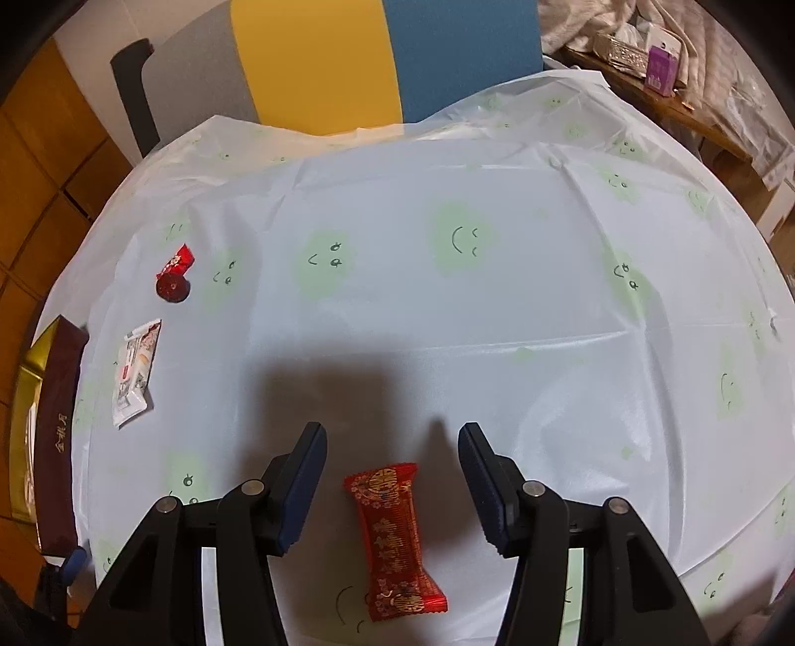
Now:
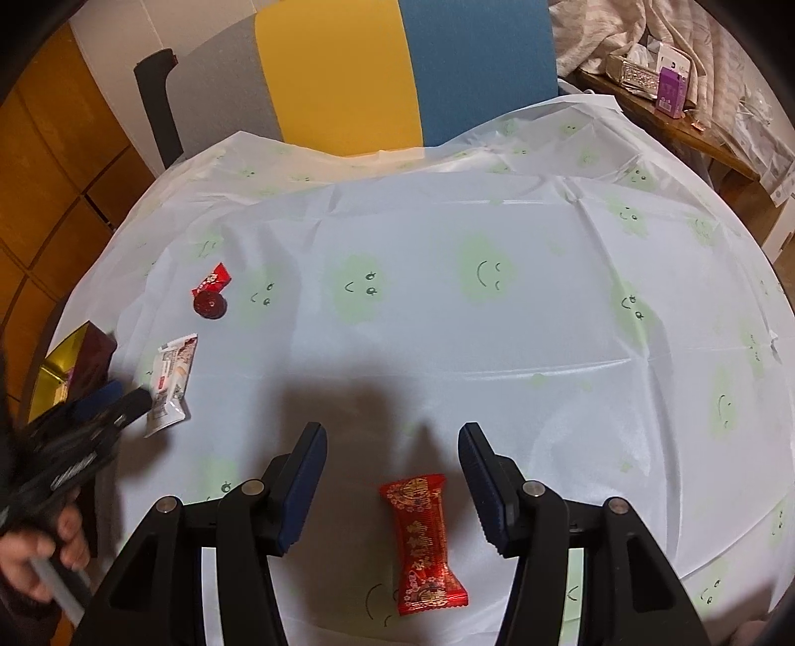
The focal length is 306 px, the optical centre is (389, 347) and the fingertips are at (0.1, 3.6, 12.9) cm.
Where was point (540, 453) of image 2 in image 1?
[529, 437]
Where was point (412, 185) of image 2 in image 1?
[384, 153]
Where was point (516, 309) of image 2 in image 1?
[497, 278]
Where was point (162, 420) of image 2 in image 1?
[125, 412]
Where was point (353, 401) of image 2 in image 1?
[316, 383]
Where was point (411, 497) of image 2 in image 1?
[377, 491]
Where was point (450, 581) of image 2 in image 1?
[426, 585]
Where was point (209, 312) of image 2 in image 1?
[171, 295]
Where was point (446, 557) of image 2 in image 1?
[420, 559]
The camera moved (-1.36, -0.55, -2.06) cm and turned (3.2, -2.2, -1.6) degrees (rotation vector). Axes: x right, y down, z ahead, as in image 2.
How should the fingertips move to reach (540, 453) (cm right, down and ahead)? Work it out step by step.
Match in image 1: (529, 437)
Lens distortion: too large to triangulate
Depth by eye ~ 15.5 cm
Right of the camera ~ 8.8 cm
Down from the camera ~ 6.2 cm
From the fingertips = (right, down, depth) - fingertips = (8.8, 6.2, 15.5) - (0.1, 3.6, 12.9) = (8.7, 2.6, 2.6) cm
Between the fingers? no
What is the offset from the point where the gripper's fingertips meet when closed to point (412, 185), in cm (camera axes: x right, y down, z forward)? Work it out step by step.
Match in image 1: (384, 153)
Lens distortion: too large to triangulate
Depth by eye ~ 28.5 cm
Right of the camera ~ 2.3 cm
Down from the camera ~ -16.8 cm
From the fingertips = (right, down, depth) - fingertips = (2.3, -16.8, 28.5) - (0.1, 3.6, 12.9) = (2.2, -20.4, 15.6) cm
Between the fingers? no
